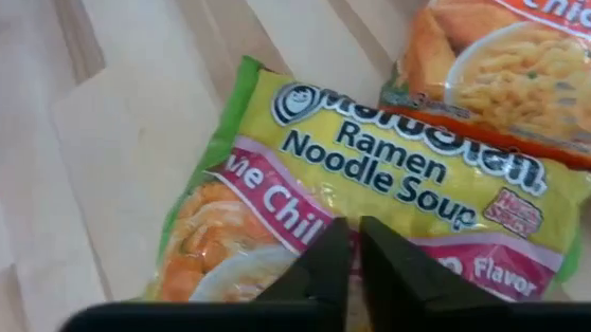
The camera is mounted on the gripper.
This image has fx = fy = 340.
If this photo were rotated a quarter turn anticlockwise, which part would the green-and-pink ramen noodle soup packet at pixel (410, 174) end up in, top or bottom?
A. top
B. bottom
A.

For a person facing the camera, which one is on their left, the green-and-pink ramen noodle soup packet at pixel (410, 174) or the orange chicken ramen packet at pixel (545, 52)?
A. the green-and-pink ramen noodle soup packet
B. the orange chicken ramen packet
B.

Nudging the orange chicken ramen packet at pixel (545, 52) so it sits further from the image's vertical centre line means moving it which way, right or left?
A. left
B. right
B.

